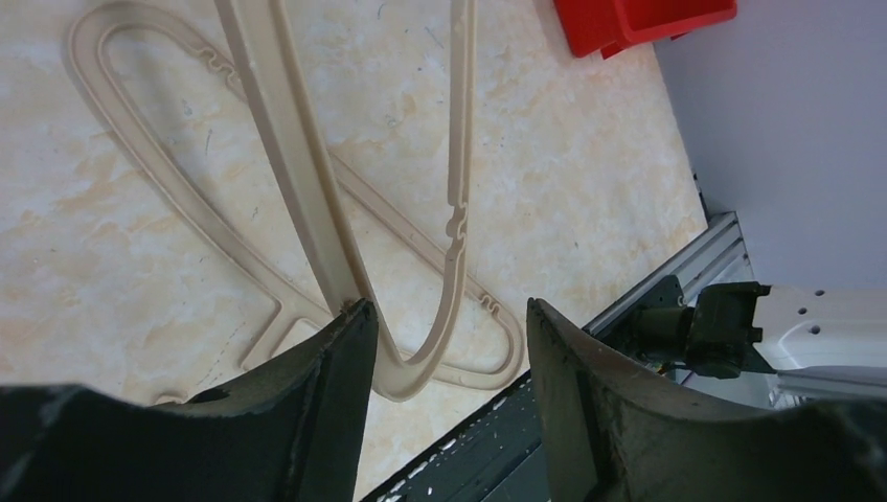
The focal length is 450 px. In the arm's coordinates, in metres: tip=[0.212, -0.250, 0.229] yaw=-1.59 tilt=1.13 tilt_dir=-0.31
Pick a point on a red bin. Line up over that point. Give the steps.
Red bin: at (608, 25)
Going straight down, the gripper lands at: (296, 321)
Gap right in the picture: about 0.282 m
Gap up in the picture: about 0.310 m
Picture right, in the arm's axes = (cos(yaw), sin(yaw)) = (cos(-1.59), sin(-1.59)) = (-0.019, -1.000)
Picture up, in the arm's axes = (-sin(yaw), cos(yaw)) = (1.000, -0.019)
Move = gap right * picture right + gap up * picture up = 0.282 * (-0.019, -1.000) + 0.310 * (1.000, -0.019) = (0.305, -0.288) m
Goal = tip + move = (0.212, -0.250) + (0.305, -0.288) = (0.517, -0.538) m
Length of the move = sqrt(0.305^2 + (-0.288)^2) = 0.419 m
Lined up before the move (within 0.02 m)? 0.419 >= 0.02, so no
